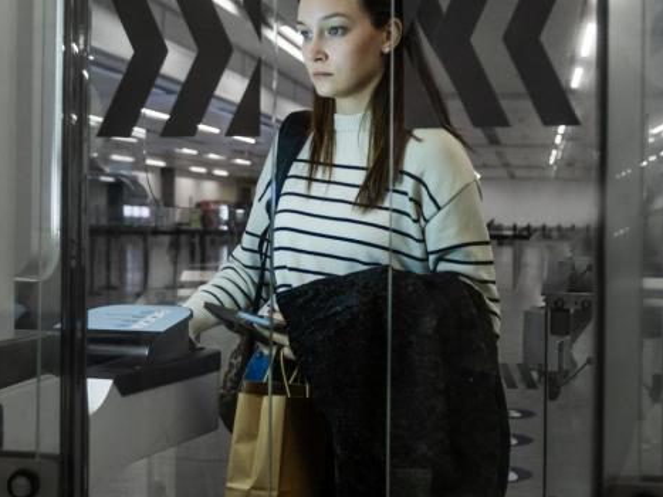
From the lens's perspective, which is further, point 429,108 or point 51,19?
point 429,108

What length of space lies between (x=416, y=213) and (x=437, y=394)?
1.13 feet

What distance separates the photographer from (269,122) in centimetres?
196

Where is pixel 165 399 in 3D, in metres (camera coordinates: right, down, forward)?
(-0.37, 0.34, 2.29)

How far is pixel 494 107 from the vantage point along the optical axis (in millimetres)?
1730

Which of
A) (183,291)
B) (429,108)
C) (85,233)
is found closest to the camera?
(85,233)

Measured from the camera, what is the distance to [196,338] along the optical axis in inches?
83.4

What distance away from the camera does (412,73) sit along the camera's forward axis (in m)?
1.78

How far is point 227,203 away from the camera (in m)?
2.67

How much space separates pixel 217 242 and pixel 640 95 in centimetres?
294

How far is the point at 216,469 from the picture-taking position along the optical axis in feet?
8.99

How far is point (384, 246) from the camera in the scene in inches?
75.2

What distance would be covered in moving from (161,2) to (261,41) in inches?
8.4

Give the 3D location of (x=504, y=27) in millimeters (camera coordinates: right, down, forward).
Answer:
(318, -404, 1719)

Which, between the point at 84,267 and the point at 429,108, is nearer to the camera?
the point at 84,267

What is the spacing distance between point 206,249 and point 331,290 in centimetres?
220

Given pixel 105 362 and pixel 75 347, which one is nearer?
pixel 75 347

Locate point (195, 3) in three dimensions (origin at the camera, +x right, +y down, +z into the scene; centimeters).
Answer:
(-26, -47, 186)

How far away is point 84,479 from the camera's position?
1.46 metres

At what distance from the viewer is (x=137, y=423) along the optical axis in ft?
7.37

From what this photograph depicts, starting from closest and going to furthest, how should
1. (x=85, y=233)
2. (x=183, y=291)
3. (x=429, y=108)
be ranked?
(x=85, y=233) < (x=429, y=108) < (x=183, y=291)

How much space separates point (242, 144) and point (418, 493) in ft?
2.53

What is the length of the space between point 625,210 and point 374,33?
91 cm
